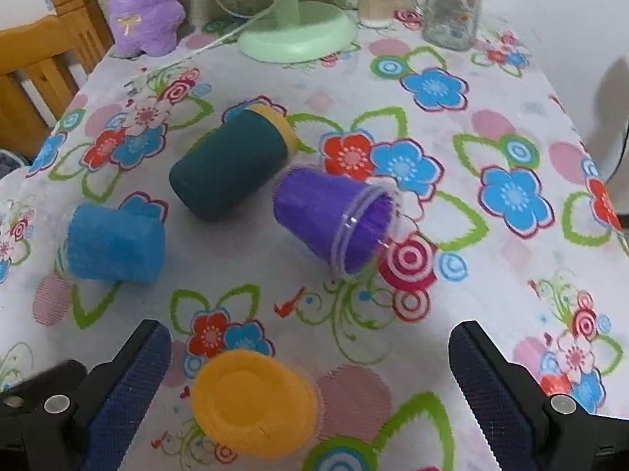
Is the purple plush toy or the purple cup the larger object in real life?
purple plush toy
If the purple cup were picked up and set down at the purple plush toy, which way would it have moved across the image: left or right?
left
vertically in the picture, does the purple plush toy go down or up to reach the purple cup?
down
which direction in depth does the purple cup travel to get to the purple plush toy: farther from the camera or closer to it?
farther
